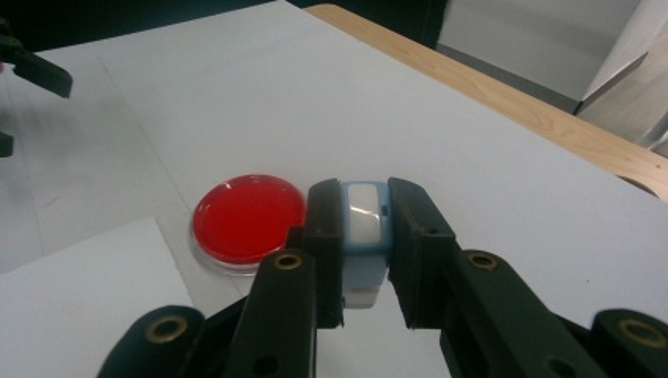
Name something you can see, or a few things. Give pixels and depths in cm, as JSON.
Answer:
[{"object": "dish", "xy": [248, 218], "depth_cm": 23.2}]

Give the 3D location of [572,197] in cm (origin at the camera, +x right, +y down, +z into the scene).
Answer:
(18.9, 0.7, 26.8)

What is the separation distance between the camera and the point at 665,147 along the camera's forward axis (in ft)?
4.12

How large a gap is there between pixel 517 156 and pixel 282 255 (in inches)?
11.44

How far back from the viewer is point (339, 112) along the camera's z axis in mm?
344

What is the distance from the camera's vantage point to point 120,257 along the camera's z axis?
22.3 cm

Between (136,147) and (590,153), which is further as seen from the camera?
(590,153)

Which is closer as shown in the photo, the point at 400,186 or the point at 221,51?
the point at 400,186

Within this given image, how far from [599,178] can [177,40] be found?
49.9 cm

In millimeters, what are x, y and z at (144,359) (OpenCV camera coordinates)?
(-28, 25, 50)

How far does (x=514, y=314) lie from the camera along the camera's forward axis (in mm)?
55

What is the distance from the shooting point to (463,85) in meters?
0.42

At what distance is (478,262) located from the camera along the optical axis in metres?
0.07

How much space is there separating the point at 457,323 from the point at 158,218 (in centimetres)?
23.4

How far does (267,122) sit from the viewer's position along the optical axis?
1.086ft

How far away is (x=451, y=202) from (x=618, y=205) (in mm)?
130

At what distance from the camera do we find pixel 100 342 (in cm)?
18.6

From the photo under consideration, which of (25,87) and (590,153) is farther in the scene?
(25,87)
